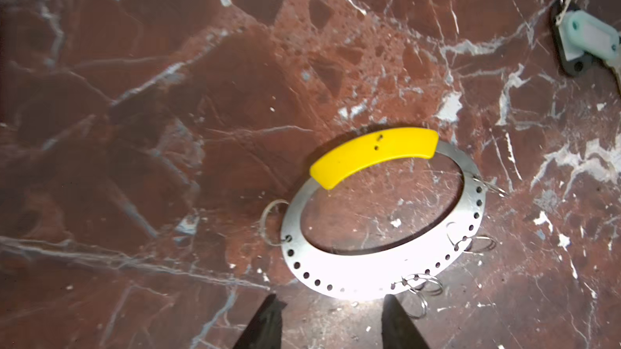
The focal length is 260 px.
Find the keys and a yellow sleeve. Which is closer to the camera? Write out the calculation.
Keys: pixel (588, 34), depth ≈ 17.9 cm
Yellow sleeve: pixel (376, 155), depth ≈ 15.8 cm
Depths: 15.8 < 17.9
Closer: yellow sleeve
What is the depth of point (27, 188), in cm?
13.6
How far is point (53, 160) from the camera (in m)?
0.138
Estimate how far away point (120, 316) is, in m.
0.145
